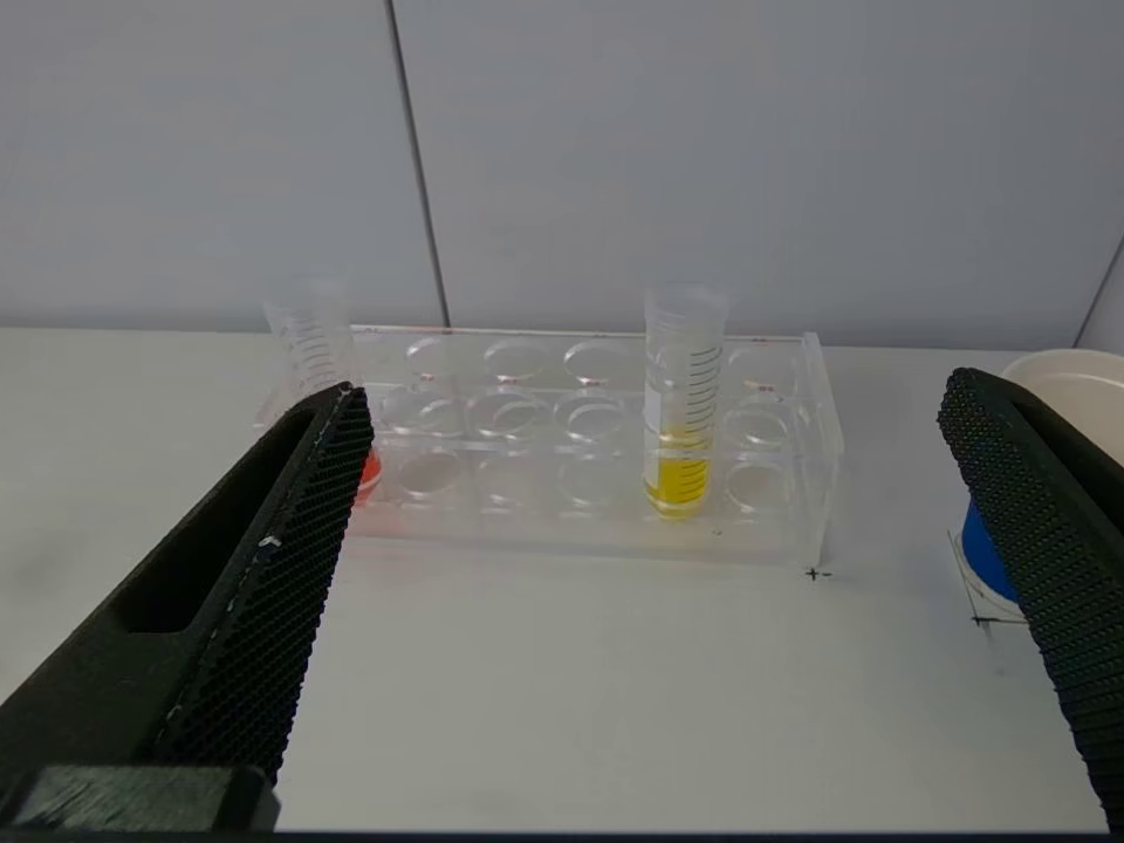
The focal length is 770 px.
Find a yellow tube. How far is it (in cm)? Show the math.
Pixel: (683, 397)
Edges: (644, 400), (717, 402)
Size in the image = √((717 - 644)² + (402 - 400)²) = 73 px
Actual size ≈ 2.8 cm
Depth = focal length × actual size / size in the image = 770 × 2.8 / 73 = 29.5 cm
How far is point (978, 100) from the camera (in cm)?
38.4
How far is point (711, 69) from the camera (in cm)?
38.3
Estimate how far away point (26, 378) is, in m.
0.463
